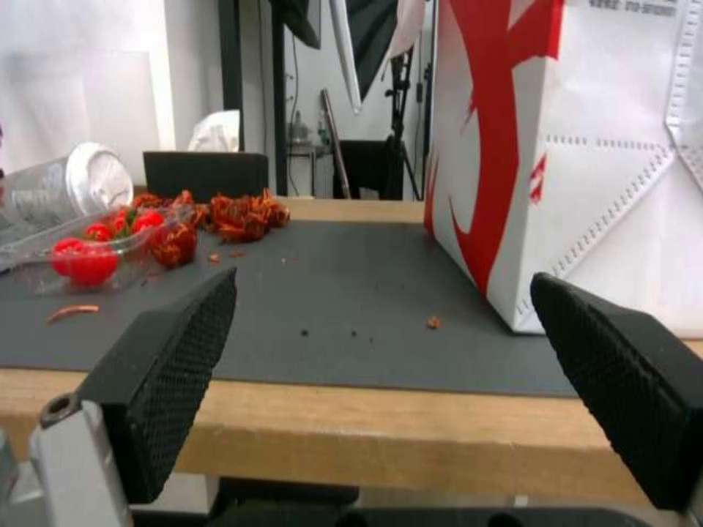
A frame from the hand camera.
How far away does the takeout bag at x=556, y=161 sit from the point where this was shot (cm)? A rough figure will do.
about 21 cm
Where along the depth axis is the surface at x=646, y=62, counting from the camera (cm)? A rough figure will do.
about 20 cm
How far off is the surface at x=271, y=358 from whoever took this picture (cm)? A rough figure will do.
about 21 cm
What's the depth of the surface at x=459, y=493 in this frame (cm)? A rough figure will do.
about 16 cm
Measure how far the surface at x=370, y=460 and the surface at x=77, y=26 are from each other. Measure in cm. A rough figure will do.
about 98 cm
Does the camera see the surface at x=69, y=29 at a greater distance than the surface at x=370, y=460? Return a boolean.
true
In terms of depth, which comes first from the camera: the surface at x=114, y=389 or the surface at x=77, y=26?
the surface at x=114, y=389
